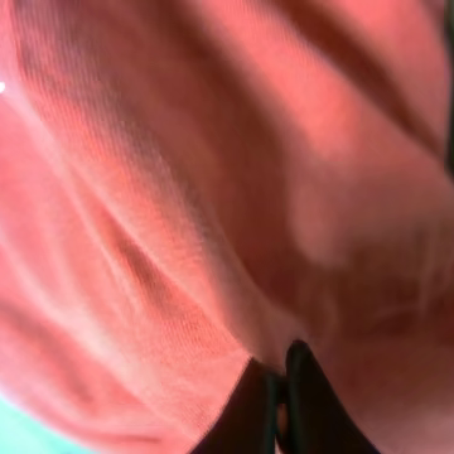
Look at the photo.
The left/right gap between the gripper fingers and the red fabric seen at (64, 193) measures 7.1 cm to the left.
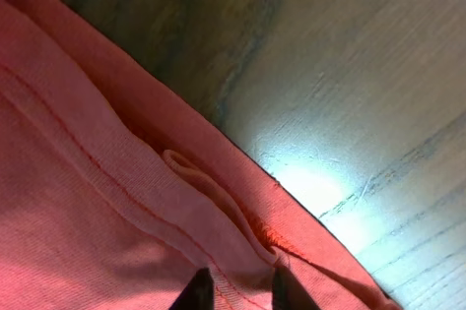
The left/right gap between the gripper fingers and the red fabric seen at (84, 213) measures 4.4 cm to the left.
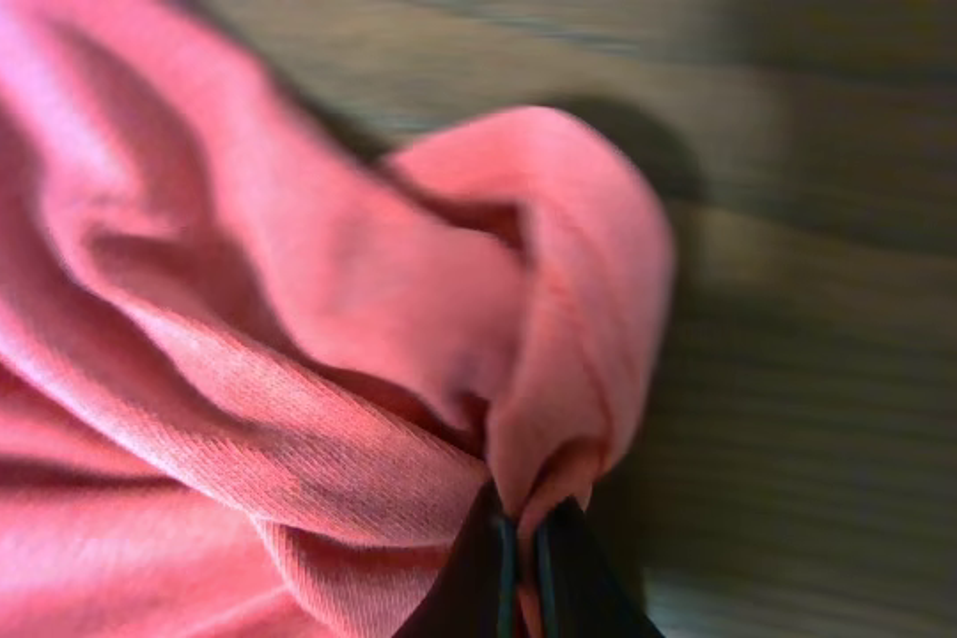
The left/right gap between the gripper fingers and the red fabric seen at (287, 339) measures 4.4 cm to the left.
